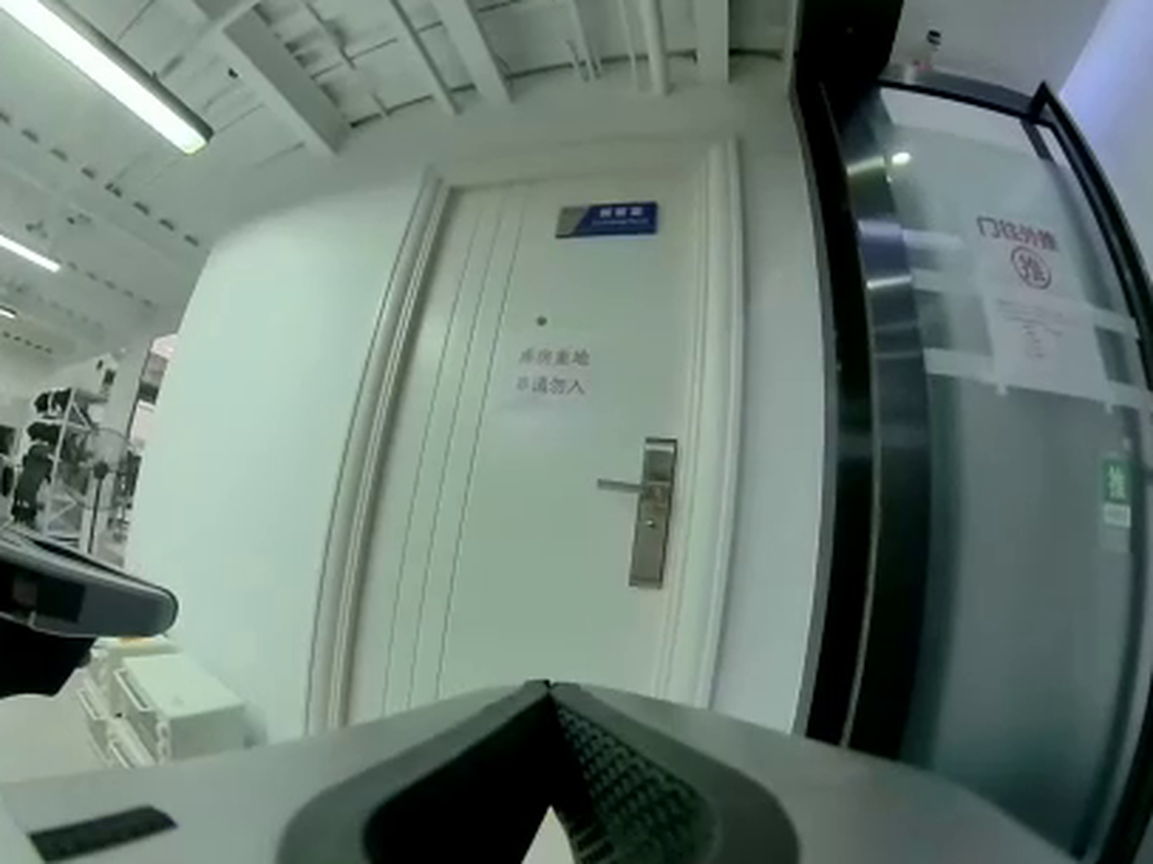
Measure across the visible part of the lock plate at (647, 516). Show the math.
Actual span ≈ 34.8 cm
Edge pixels: (645, 588), (662, 439)
Span in pixels = √((662 - 645)² + (588 - 439)²) = 150 px
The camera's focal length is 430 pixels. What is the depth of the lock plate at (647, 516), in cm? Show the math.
Distance = focal length × actual span / span in pixels = 430 × 34.8 / 150 = 99.8 cm
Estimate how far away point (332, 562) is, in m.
1.113
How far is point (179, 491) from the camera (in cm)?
138.8
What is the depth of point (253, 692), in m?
1.113
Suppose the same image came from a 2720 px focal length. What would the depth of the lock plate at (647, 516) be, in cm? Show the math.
Distance = focal length × actual span / span in pixels = 2720 × 34.8 / 150 = 631.0 cm
